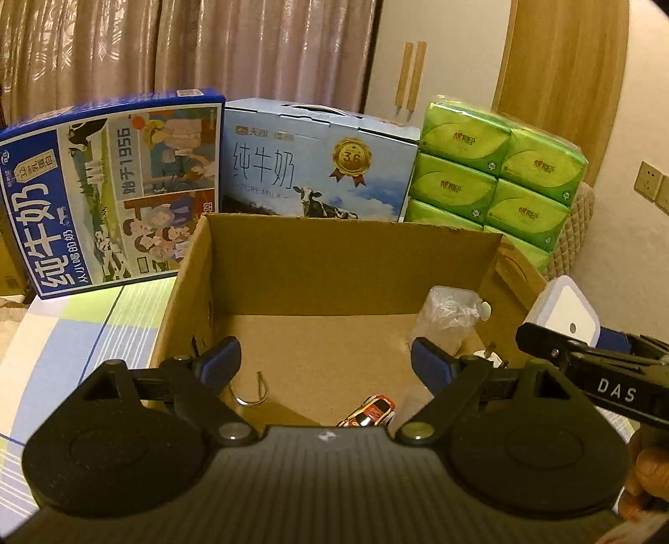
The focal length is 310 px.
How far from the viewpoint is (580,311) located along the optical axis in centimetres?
16.9

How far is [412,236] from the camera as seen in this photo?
0.306 meters

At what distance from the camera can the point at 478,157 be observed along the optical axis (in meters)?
0.400

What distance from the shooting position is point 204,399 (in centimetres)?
7.1

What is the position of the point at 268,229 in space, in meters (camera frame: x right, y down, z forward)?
(-0.053, -0.032, 0.279)

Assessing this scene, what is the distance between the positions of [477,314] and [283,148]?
29.1cm

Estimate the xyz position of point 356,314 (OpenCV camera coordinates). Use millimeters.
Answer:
(35, 58, 365)

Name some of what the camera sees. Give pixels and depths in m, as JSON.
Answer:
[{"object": "thin bent metal hook", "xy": [254, 402], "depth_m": 0.258}, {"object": "cow", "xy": [314, 207], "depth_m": 0.394}]

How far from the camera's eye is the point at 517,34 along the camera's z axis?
0.394 meters

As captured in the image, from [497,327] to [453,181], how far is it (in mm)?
228

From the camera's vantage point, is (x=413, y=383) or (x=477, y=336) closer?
(x=413, y=383)

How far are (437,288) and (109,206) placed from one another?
0.359 meters

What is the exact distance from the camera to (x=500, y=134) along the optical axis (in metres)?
0.367

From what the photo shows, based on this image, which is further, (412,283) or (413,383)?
(412,283)

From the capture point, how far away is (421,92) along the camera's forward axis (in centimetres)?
74.8

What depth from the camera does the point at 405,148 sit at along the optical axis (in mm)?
321

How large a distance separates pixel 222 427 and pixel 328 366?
0.838 feet

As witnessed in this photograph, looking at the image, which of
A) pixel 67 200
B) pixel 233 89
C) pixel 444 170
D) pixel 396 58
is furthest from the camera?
pixel 233 89
